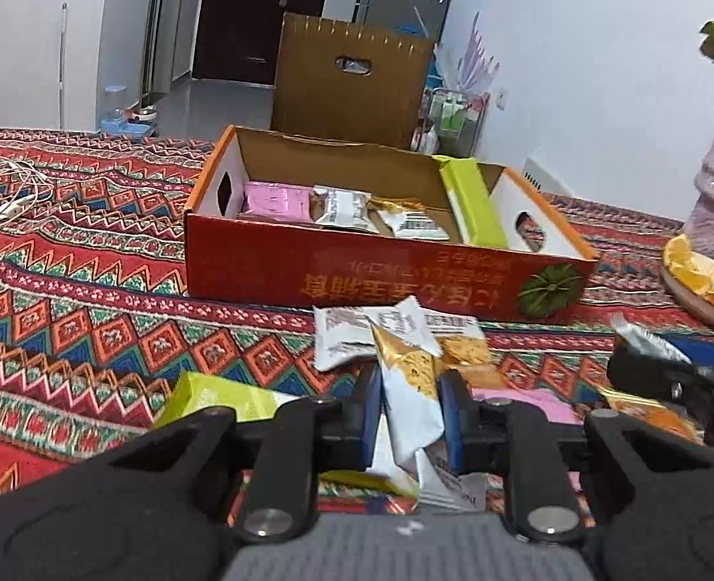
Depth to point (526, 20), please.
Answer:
Looks like 163.8 cm.
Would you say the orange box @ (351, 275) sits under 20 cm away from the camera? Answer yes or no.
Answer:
no
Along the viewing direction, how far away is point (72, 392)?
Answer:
Approximately 25.7 cm.
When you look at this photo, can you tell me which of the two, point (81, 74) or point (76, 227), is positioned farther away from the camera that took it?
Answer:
Point (81, 74), by depth.
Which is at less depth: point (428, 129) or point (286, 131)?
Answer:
Point (286, 131) is in front.
